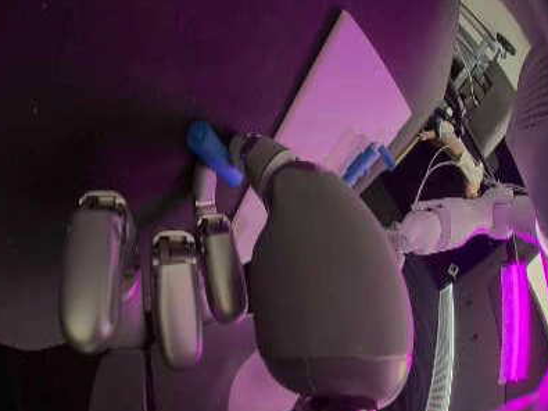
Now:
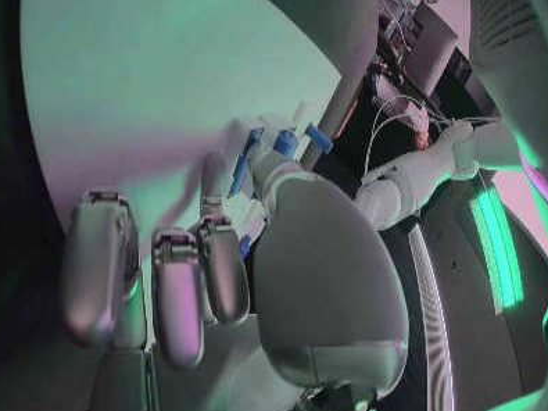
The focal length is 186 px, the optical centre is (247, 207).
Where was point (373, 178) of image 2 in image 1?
[421, 208]
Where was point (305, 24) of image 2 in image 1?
[399, 78]
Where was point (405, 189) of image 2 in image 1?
[445, 226]
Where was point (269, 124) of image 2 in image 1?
[366, 134]
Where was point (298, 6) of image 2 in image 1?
[398, 68]
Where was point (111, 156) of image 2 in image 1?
[310, 119]
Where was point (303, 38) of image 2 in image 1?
[395, 85]
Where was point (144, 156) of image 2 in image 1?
[317, 126]
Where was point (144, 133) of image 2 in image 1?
[323, 115]
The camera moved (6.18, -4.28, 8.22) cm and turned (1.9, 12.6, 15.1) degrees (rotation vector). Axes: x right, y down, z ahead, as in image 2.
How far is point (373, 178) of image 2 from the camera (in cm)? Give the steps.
Match in image 1: (421, 208)
Lens distortion: too large to triangulate
Estimated depth ≈ 36.3 cm
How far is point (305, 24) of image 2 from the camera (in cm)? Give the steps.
Match in image 1: (399, 78)
Lens distortion: too large to triangulate
Estimated depth ≈ 12.1 cm
